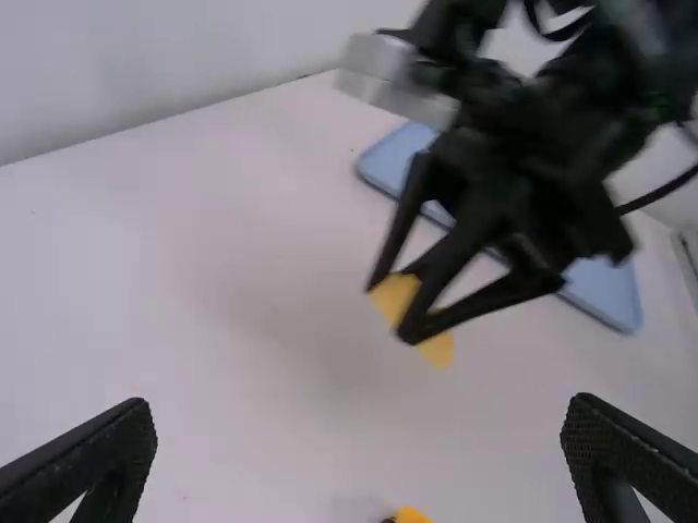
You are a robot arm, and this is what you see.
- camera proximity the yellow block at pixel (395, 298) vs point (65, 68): yellow block at pixel (395, 298)
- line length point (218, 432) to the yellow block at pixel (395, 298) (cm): 12.7
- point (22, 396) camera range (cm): 21.8
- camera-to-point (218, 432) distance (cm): 24.1
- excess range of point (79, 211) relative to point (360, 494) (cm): 7.6
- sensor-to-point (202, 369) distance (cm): 26.4
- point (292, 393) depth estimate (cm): 27.5
